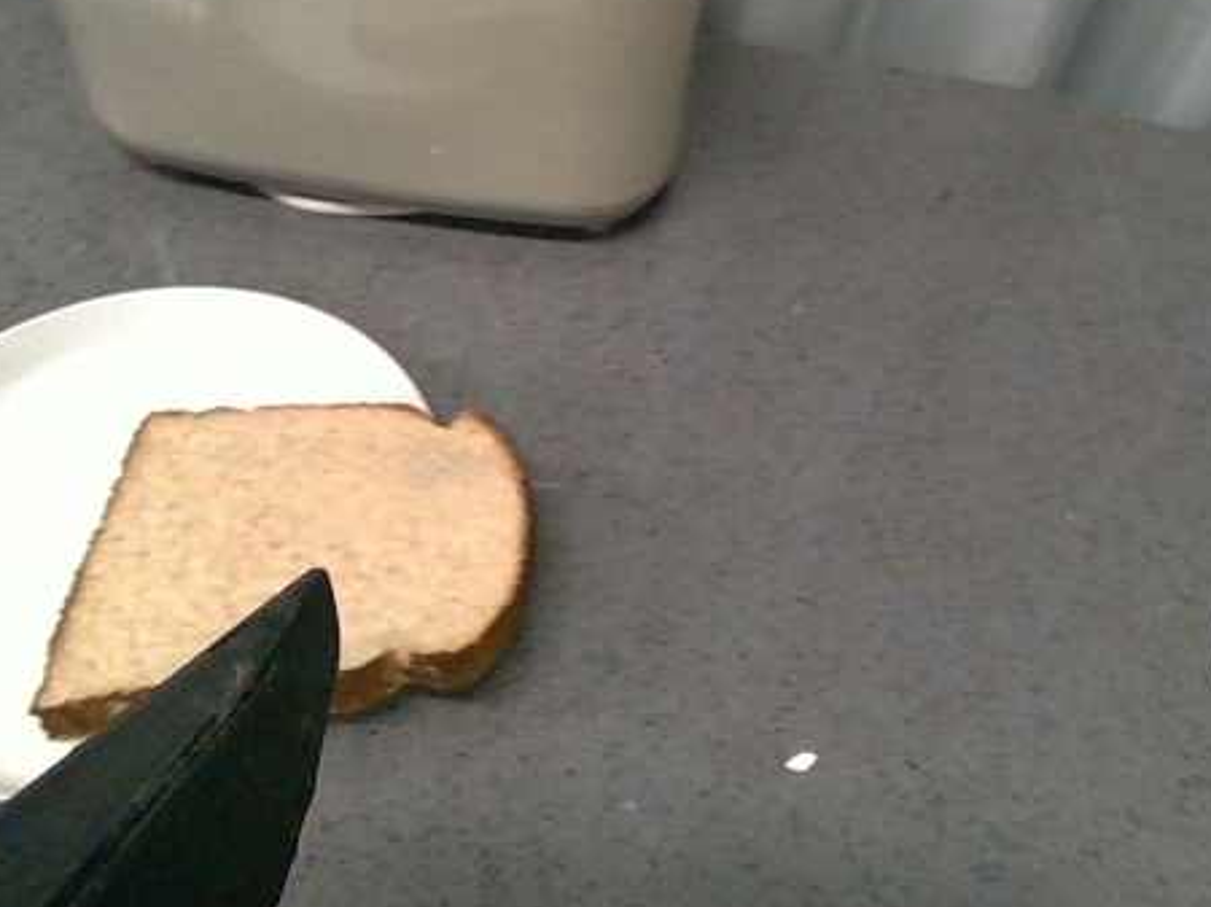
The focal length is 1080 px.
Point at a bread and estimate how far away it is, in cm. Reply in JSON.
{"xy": [232, 501], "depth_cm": 33.3}
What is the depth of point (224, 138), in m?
0.428
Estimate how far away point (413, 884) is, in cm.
28.8
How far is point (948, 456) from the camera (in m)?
0.410
